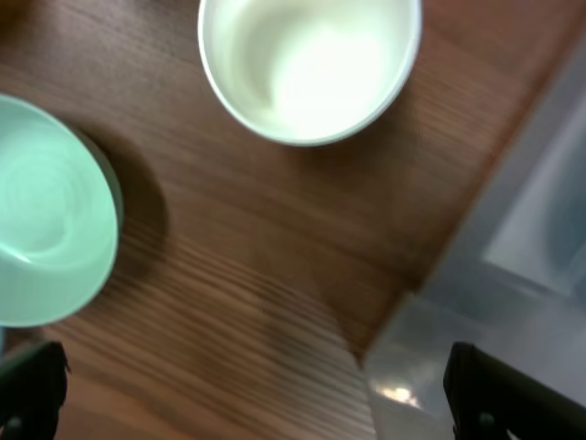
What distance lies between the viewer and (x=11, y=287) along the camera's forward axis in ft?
0.72

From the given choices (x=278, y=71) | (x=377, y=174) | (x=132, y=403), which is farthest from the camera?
(x=132, y=403)

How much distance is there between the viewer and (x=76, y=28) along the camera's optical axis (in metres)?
0.20

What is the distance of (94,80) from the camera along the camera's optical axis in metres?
0.21

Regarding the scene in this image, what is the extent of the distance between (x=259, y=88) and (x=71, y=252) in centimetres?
15.3

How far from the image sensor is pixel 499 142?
24.0 cm

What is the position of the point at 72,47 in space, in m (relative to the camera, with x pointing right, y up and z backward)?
(-0.121, 0.095, -0.206)

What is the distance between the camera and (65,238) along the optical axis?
0.23 meters

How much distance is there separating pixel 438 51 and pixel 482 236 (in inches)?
4.45

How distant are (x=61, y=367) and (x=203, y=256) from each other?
15.8 centimetres

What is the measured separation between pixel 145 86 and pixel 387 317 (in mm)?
206

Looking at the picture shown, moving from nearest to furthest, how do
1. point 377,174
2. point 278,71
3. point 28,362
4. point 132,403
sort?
point 28,362, point 278,71, point 377,174, point 132,403

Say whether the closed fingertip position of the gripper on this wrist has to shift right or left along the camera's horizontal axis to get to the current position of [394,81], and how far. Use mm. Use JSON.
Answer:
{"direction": "right", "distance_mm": 45}

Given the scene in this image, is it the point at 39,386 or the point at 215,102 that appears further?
the point at 215,102

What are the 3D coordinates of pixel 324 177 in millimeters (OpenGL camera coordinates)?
(18, 25, -238)

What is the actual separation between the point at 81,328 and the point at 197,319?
0.08 metres

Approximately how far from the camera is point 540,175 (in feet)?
0.80

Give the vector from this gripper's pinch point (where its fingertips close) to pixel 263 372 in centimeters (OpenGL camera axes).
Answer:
(-1.1, -7.1, -17.7)

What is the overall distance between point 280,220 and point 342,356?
0.345 feet

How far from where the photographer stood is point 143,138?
0.731 ft

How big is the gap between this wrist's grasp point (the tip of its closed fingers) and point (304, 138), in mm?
85

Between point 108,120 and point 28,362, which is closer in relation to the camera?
point 28,362

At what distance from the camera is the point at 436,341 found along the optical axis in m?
0.27

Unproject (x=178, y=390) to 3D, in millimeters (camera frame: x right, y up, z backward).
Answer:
(-81, -120, -272)

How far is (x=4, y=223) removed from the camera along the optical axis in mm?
228

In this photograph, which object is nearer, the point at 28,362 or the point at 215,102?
the point at 28,362

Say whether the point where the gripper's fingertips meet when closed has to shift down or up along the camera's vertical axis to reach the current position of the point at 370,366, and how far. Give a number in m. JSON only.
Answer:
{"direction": "down", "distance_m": 0.066}
